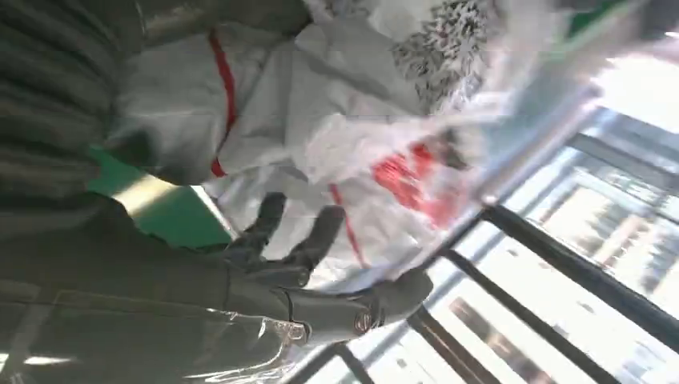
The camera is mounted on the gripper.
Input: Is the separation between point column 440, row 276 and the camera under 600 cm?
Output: yes
